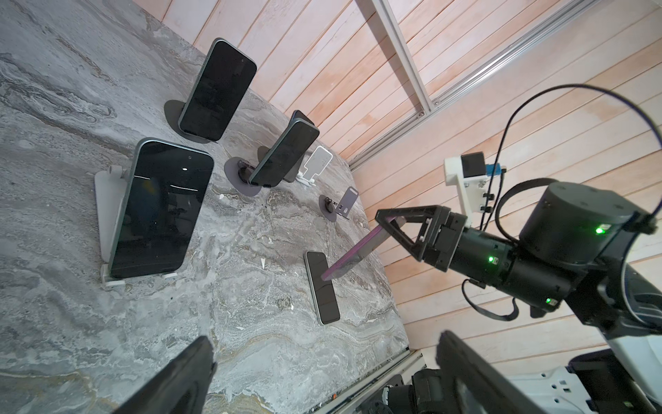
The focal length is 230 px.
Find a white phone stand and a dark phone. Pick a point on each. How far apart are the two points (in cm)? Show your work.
White phone stand: pixel (320, 158), depth ≈ 63.0 cm
Dark phone: pixel (322, 291), depth ≈ 50.2 cm
Difference in the image plane ≈ 29.5 cm
Depth difference = 63.0 − 50.2 = 12.8 cm
Straight-line distance = √(difference in the image plane² + depth difference²) = √(29.5² + 12.8²) = 32.2 cm
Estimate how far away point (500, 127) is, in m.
0.77
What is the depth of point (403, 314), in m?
0.83
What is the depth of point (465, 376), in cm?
7.5
